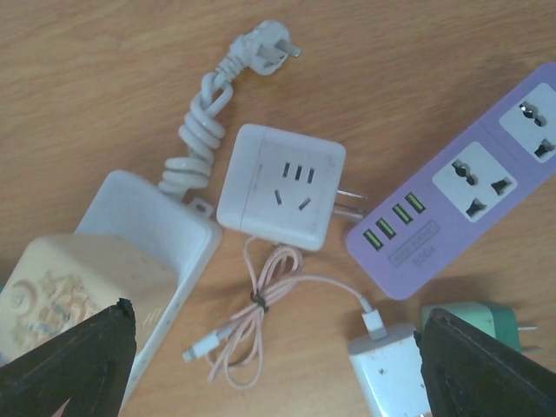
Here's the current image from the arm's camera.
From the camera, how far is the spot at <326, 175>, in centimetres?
About 17.0 cm.
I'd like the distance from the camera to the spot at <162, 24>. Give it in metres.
About 0.248 m.
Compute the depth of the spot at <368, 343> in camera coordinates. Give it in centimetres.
About 19.9 cm.
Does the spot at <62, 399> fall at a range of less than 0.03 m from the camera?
No.
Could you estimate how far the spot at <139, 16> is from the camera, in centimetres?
About 25.1 cm.
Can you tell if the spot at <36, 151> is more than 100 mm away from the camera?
Yes.
